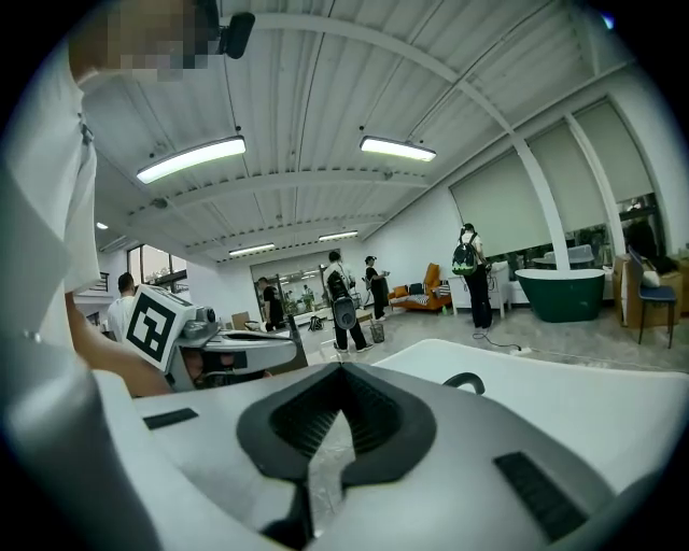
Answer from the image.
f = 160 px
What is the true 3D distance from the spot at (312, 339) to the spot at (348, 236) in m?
As the crow flies, the spot at (312, 339) to the spot at (348, 236) is 2.71 m.

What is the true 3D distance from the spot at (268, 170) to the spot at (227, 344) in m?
As the crow flies, the spot at (268, 170) to the spot at (227, 344) is 2.38 m.

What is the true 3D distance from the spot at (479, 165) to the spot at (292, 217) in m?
As the crow flies, the spot at (479, 165) to the spot at (292, 217) is 3.68 m.

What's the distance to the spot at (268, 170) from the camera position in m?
The camera's distance to the spot at (268, 170) comes out to 1.79 m.

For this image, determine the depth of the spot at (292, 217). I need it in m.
Seen from the camera, the spot at (292, 217) lies at a depth of 3.27 m.

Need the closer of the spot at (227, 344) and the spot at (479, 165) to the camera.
When the spot at (227, 344) and the spot at (479, 165) are compared by distance to the camera, the closer is the spot at (227, 344).

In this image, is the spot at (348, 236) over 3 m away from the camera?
Yep

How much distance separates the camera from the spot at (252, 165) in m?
The range from the camera to the spot at (252, 165) is 1.60 m.

